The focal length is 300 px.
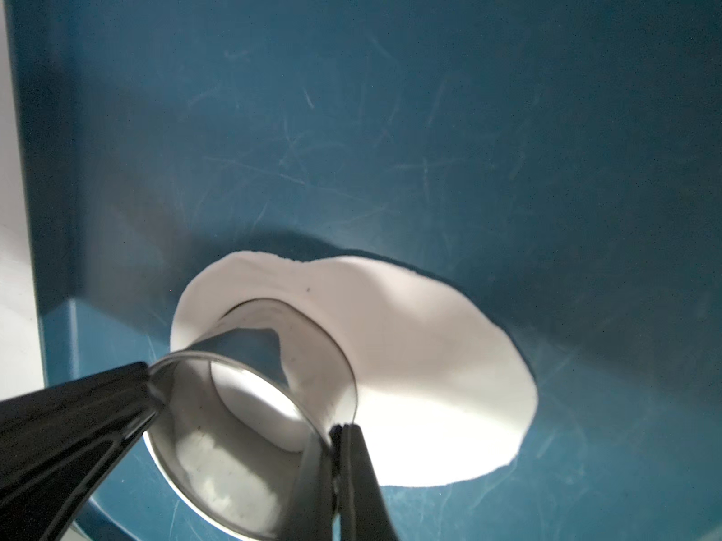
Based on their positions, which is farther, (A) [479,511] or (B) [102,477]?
(A) [479,511]

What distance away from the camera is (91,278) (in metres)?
0.125

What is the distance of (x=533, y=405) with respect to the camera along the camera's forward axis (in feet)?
0.314

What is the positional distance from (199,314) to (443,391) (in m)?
0.094

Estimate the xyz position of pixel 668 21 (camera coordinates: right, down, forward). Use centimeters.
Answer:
(6.2, -4.7, 6.6)

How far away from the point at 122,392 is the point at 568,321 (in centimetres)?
12.9

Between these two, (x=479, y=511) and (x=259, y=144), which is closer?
(x=259, y=144)

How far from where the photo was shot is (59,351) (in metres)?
0.143

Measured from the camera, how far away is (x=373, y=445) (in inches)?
4.52

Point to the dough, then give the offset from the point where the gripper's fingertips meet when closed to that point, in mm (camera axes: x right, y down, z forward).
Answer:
[418,375], offset (25, -18, 6)

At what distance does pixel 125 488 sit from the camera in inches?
7.02

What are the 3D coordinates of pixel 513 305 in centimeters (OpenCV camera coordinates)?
(4.3, 0.9, 9.1)

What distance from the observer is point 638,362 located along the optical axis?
8.9 cm

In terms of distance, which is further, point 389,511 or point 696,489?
point 389,511

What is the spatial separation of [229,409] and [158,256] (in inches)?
2.56

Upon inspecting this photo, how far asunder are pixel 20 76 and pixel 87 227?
0.051 meters

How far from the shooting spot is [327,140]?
0.283 ft

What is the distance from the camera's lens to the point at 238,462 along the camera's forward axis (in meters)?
0.116
